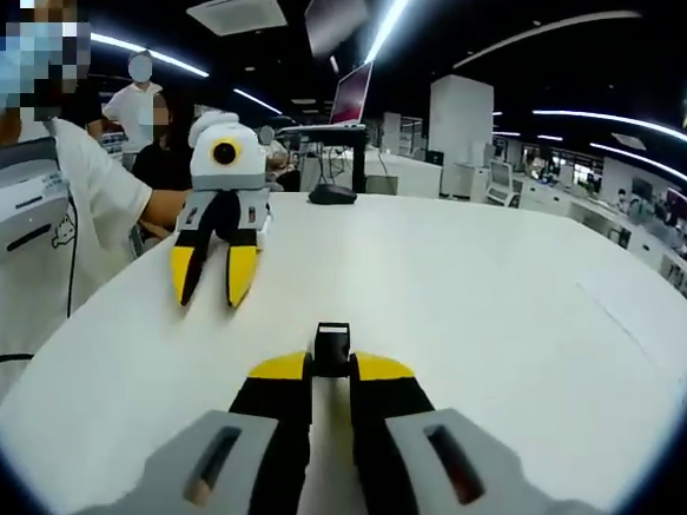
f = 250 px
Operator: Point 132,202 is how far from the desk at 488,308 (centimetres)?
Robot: 53.6 cm
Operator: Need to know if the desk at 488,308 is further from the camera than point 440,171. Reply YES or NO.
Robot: NO
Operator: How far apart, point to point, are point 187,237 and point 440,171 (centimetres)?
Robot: 208.8 cm
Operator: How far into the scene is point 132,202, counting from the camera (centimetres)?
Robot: 30.2 cm
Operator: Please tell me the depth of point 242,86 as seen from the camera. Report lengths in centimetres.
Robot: 446.8 cm
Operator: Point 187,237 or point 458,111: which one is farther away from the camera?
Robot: point 458,111
